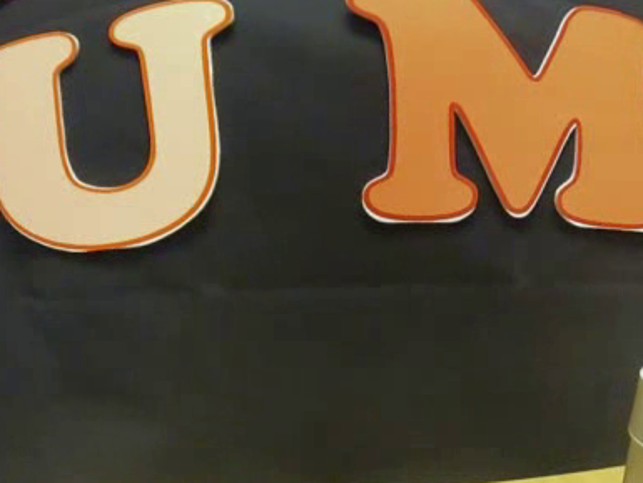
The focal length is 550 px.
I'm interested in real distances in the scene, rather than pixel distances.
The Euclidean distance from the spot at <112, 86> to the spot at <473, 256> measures 16 in.
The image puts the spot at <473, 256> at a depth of 22 in.
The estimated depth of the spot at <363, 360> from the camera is 22 in.
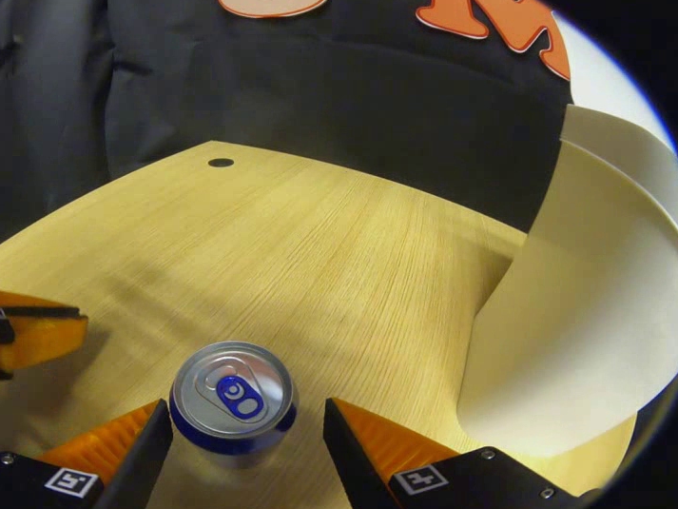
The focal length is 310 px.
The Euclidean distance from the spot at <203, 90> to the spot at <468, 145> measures 23 in.
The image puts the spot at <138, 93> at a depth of 22 in.
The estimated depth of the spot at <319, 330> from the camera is 12 in.
